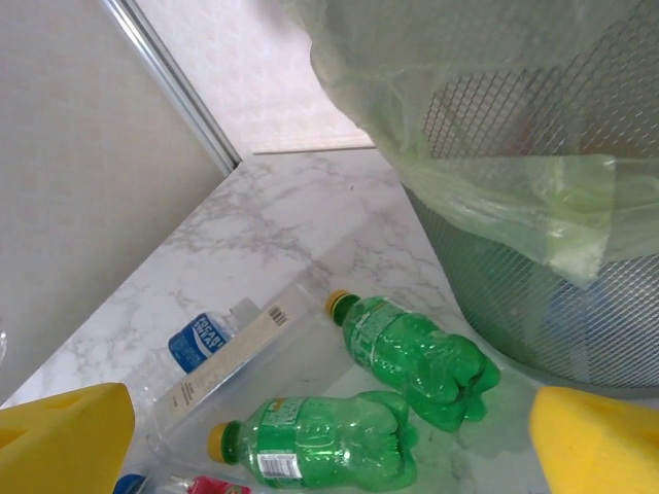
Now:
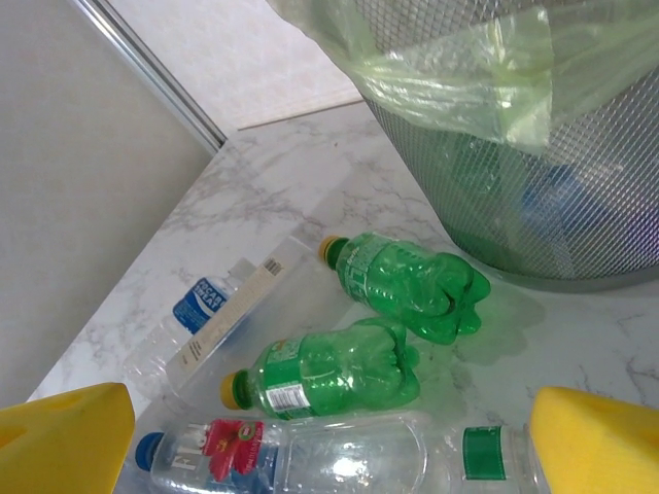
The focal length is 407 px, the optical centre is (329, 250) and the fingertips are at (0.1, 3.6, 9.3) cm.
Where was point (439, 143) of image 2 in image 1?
[472, 241]
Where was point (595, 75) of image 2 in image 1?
[656, 225]
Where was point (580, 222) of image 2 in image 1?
[605, 335]
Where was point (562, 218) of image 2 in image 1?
[587, 327]
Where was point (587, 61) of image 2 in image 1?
[649, 212]
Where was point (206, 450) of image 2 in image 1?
out of view
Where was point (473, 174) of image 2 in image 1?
[500, 269]
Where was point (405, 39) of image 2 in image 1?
[458, 150]
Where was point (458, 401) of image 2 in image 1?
[456, 491]
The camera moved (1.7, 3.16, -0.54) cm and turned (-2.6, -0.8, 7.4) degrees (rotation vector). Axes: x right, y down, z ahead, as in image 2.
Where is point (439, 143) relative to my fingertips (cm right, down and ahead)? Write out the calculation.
Match in image 1: (472, 241)
Lens distortion: small
With the camera's turn undone = (472, 241) rotated by (2.6, 0.8, -7.4) degrees = (475, 204)
Disparity in y = 204 - 143 = 61 px
Pixels from centre = 204 - 250 = -46 px
Depth = (focal length * move down - pixels from centre * move ahead) / disparity = (407 * 3.16 - (-46) * (-0.54)) / 61 = (1286.12 - 24.84) / 61 = 1261.28 / 61 = 20.7 cm
Right of the camera = (x - centre x) * depth / focal length = (439 - 329) * 20.7 / 407 = 5.6 cm
Down from the camera = (y - centre y) * depth / focal length = (143 - 250) * 20.7 / 407 = -5.4 cm
From the fingertips = (right, down, depth) - fingertips = (5.6, -5.4, 20.7) - (0.1, 3.6, 9.3) = (5.5, -9.0, 11.4) cm
Between the fingers? no
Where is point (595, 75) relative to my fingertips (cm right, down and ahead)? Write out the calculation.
Match in image 1: (656, 225)
Lens distortion: small
With the camera's turn undone = (656, 225) rotated by (2.6, 0.8, -7.4) degrees = (660, 163)
Disparity in y = 163 - 75 = 88 px
Pixels from centre = 163 - 250 = -87 px
Depth = (focal length * move down - pixels from centre * move ahead) / disparity = (407 * 3.16 - (-87) * (-0.54)) / 88 = (1286.12 - 46.98) / 88 = 1239.14 / 88 = 14.1 cm
Right of the camera: about 9.4 cm
Down from the camera: about -6.1 cm
From the fingertips = (right, down, depth) - fingertips = (9.4, -6.1, 14.1) - (0.1, 3.6, 9.3) = (9.3, -9.7, 4.8) cm
Between the fingers? no
